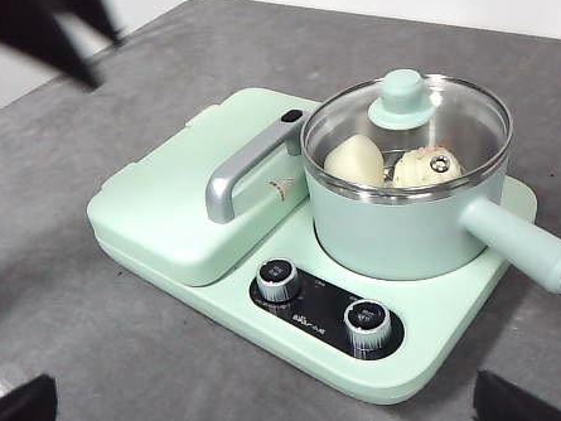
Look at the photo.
The small steamer at (406, 226) sideways from the fingers: how far? Answer: Right: 0.101 meters.
How far away along the pointing direction is the small steamer at (406, 226) from the gripper fingertips? Answer: ~0.283 meters.
